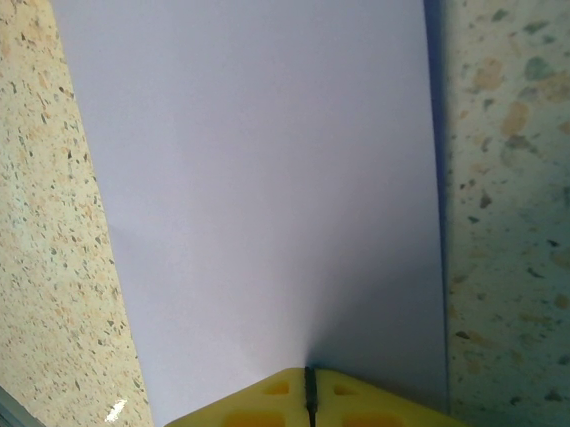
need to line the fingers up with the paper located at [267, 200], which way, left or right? left
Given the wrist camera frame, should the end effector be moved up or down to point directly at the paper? up
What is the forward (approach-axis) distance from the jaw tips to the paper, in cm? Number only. 1.0
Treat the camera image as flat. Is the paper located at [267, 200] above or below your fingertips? above
